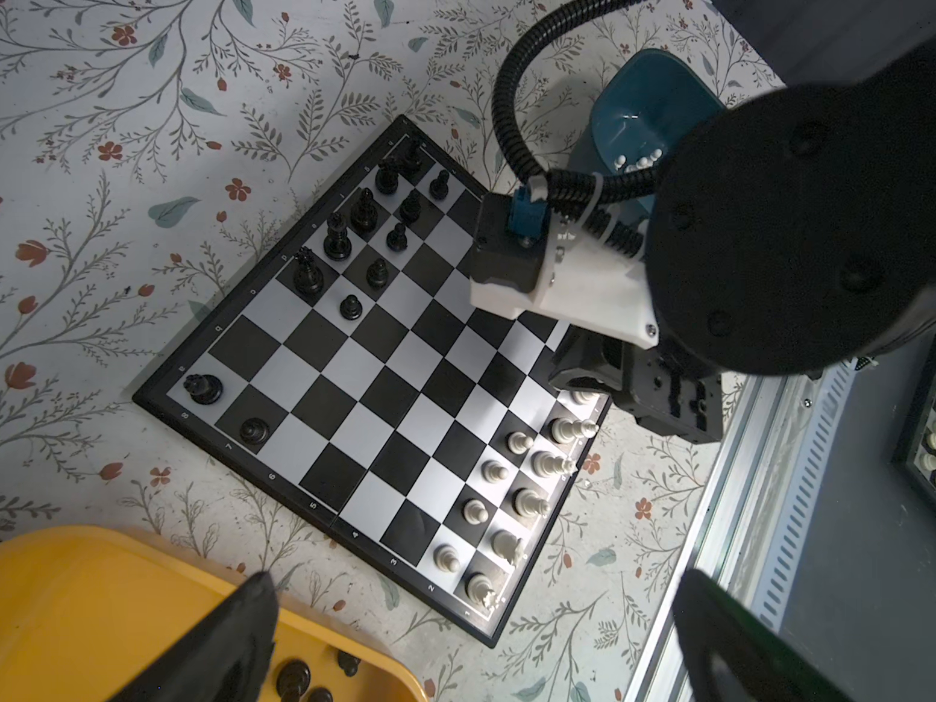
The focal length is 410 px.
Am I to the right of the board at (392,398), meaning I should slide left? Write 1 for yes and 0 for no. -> 1
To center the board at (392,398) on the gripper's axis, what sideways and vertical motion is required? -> The gripper should go 5.7 cm to the left and 6.8 cm down.
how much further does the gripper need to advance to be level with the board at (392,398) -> Something like 19.4 cm.
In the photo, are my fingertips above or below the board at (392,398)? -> In the photo, the fingertips are below the board at (392,398).
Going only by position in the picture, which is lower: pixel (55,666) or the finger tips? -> Pixel (55,666) is lower in the picture.
